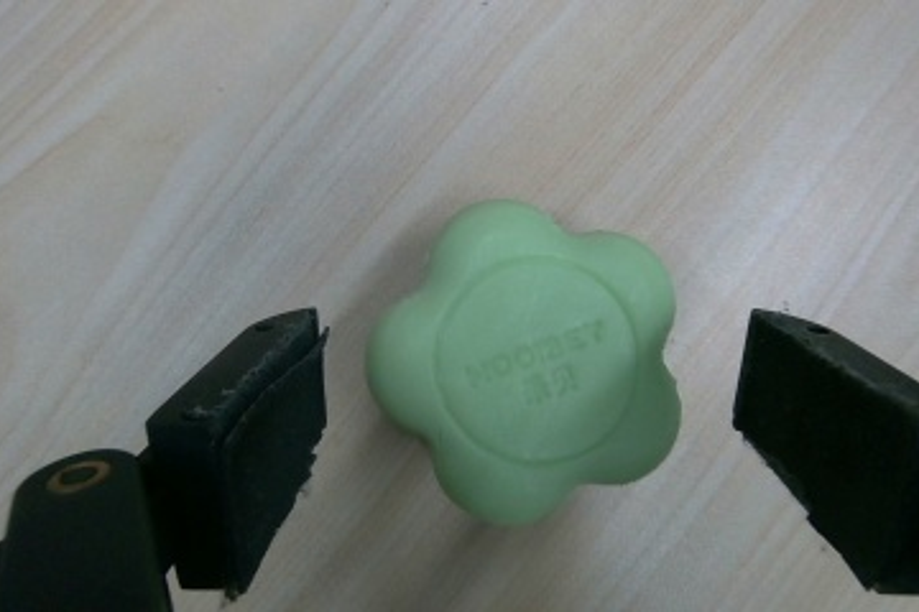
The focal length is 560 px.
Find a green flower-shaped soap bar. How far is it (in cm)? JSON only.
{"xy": [514, 360], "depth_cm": 10.3}
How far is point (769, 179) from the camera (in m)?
0.146
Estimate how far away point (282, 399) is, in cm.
7.9
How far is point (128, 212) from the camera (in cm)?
13.5
